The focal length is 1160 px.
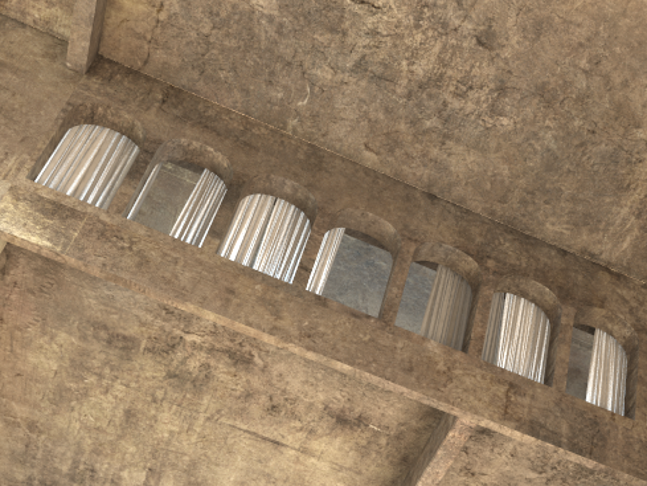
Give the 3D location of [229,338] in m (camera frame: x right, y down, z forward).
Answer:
(-0.89, 0.90, 11.18)

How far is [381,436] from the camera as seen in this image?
37.9 feet

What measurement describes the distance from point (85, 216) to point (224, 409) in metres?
2.50

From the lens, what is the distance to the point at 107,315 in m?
11.4

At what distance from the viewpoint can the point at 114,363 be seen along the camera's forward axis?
11.8 m

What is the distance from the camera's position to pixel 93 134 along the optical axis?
11.9 metres

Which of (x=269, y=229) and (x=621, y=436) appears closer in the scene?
(x=621, y=436)

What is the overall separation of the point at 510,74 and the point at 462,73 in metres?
0.45

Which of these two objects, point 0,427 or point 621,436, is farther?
point 0,427

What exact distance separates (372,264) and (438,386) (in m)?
5.55

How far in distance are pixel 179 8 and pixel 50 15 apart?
4.38ft

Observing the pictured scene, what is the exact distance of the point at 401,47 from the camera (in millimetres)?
11453

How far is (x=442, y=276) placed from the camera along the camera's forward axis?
1200 centimetres

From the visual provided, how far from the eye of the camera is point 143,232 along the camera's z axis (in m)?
10.7

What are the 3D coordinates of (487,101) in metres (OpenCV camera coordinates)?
(1.58, -1.33, 11.57)

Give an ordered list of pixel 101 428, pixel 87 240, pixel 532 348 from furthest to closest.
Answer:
pixel 101 428 → pixel 532 348 → pixel 87 240

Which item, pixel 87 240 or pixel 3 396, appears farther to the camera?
pixel 3 396

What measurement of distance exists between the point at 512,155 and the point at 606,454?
321 centimetres

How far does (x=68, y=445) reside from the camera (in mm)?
12762

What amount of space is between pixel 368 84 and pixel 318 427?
11.1 ft

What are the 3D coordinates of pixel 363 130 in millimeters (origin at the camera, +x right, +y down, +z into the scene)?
(407, -1098, 12100)

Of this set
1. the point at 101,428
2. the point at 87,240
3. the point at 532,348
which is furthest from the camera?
the point at 101,428

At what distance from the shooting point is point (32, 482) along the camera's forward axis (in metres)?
13.3
